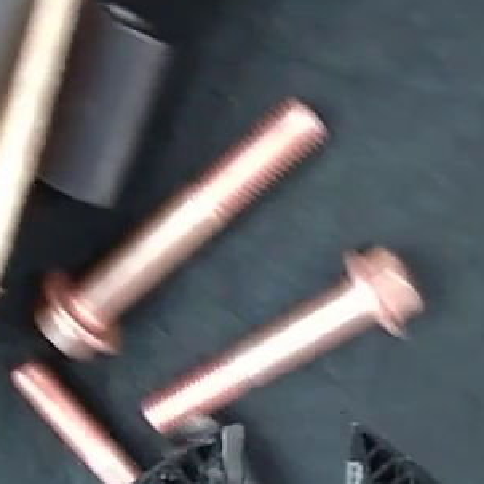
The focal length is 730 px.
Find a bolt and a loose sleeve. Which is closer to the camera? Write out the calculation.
Bolt: pixel (283, 345), depth ~ 16.9 cm
Loose sleeve: pixel (103, 104), depth ~ 14.0 cm
Depths: 14.0 < 16.9
Closer: loose sleeve
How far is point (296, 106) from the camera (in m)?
0.146
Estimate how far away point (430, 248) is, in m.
0.164
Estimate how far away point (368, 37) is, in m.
0.140
